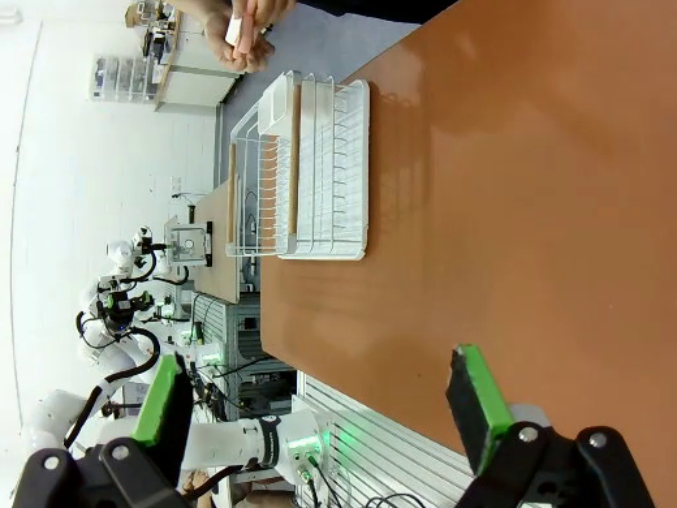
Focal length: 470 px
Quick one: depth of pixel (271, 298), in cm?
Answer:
Roughly 121.0 centimeters.
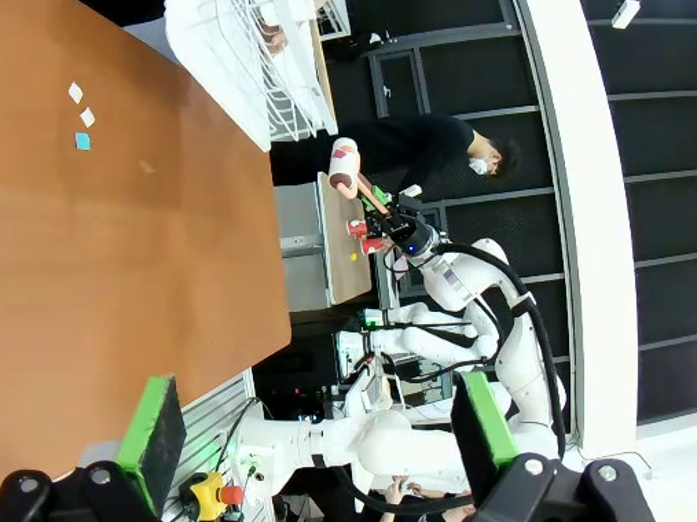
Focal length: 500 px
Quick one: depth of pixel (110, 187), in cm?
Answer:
Roughly 60.5 centimeters.
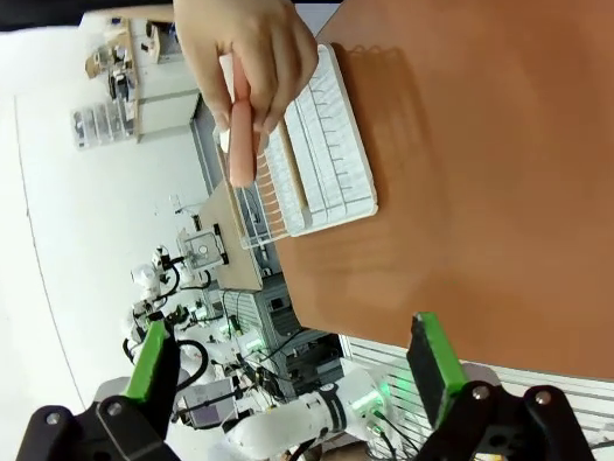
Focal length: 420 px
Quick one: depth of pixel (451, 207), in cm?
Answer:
Roughly 54.6 centimeters.
